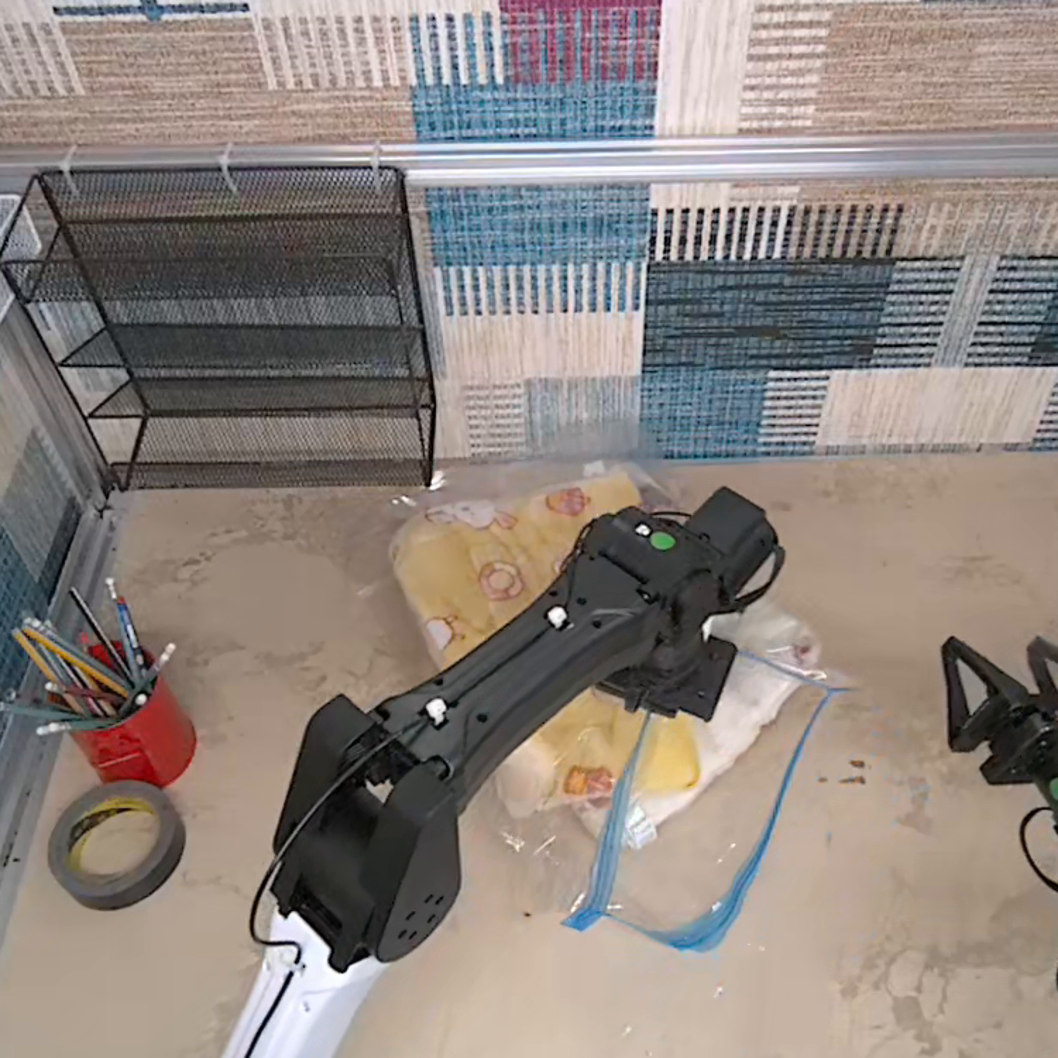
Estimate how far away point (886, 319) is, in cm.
113.2
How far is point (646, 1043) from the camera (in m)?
0.836
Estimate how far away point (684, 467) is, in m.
1.237
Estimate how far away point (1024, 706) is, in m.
0.692
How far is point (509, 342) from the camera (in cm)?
114.1
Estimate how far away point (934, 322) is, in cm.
113.0
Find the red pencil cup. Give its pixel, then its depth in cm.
(164, 742), 97.5 cm
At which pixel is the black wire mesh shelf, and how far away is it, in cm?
(199, 319), 110.7 cm
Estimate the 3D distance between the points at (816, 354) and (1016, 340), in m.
0.212
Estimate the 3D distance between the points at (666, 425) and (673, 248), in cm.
23.0
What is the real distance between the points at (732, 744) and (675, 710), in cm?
14.8
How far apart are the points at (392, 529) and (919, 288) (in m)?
0.595
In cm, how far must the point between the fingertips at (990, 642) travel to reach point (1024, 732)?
10.8
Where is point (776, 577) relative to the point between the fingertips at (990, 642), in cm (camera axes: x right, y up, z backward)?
-15.8, 4.8, 0.7
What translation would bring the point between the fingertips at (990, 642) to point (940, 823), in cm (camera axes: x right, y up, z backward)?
2.0, -17.1, -16.5
